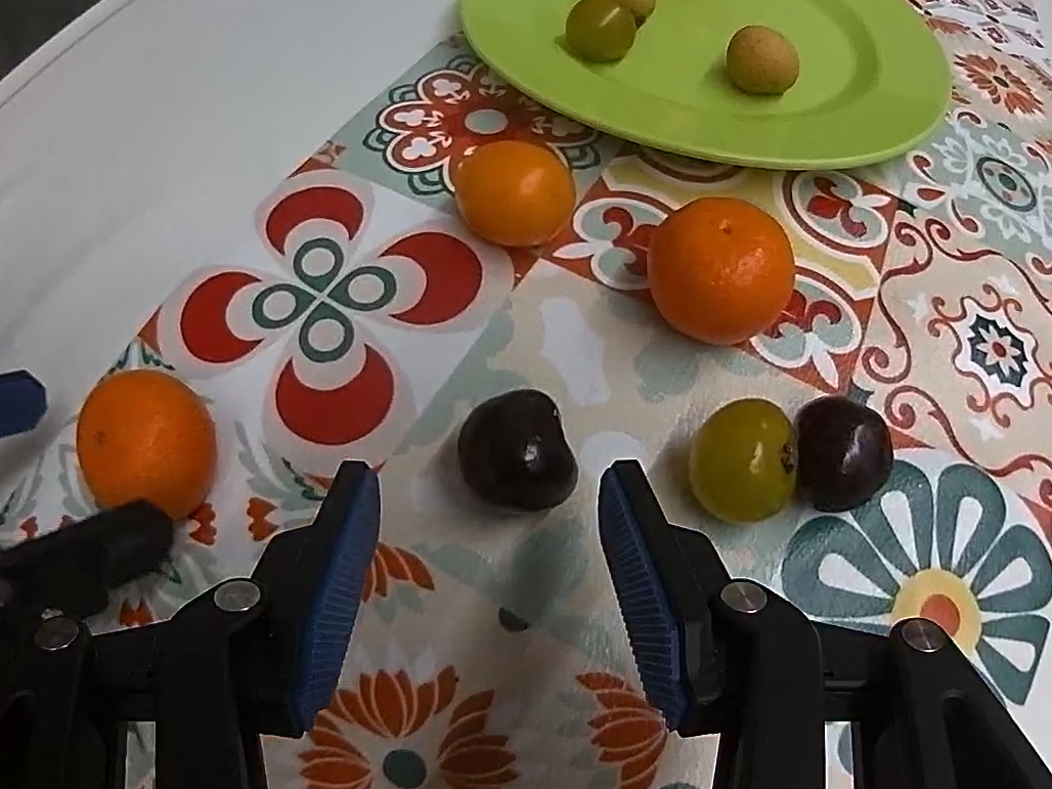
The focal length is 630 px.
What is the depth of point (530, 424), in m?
0.14
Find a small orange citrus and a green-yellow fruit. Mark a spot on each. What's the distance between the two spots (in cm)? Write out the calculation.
Small orange citrus: pixel (721, 260), depth ~ 14.7 cm
Green-yellow fruit: pixel (744, 468), depth ~ 12.7 cm
Difference in the image plane ~ 4.7 cm
Depth difference = 14.7 - 12.7 = 2.0 cm
Straight-line distance = sqrt(difference in the image plane**2 + depth difference**2) = sqrt(4.7**2 + 2.0**2) = 5.1 cm
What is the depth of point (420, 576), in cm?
14.1
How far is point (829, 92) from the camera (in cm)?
21.8
